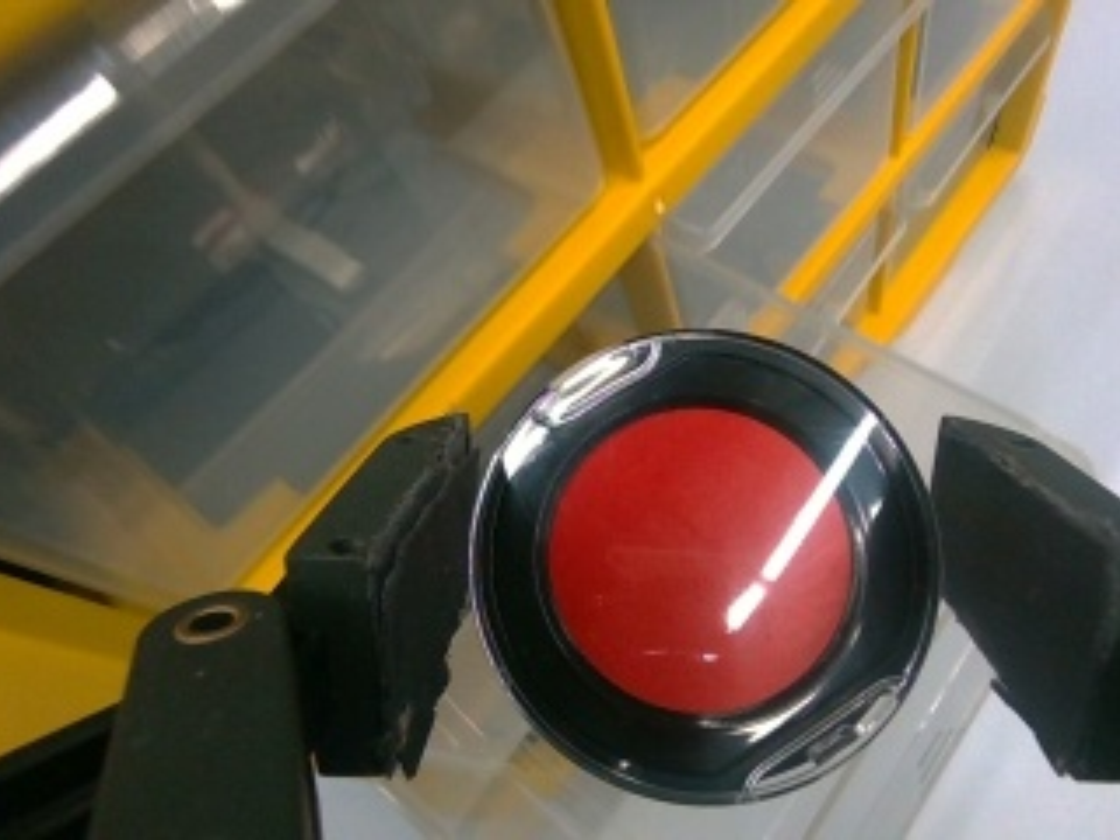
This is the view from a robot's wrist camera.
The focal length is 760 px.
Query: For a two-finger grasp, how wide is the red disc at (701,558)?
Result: 3.3 cm
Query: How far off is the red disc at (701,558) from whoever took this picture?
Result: 8.3 cm
